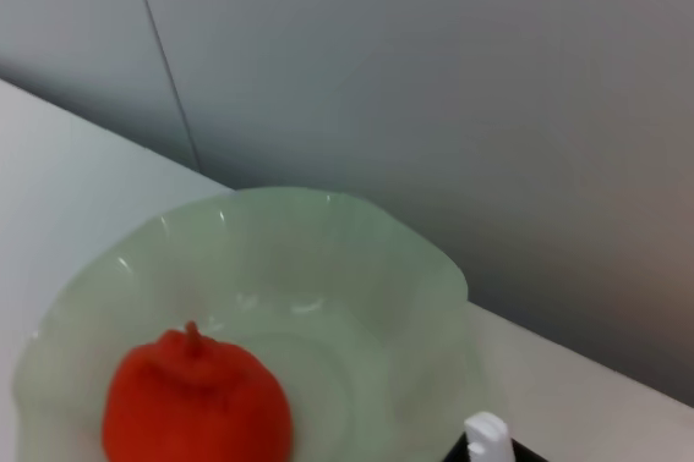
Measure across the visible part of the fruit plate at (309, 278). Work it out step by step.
Actual size: about 20.8 cm
Opposite edges: (41, 325), (465, 325)
Size in pixels = 465 - 41 = 424 px
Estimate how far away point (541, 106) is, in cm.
35.0
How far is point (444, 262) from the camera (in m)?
0.36
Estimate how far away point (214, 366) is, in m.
0.32
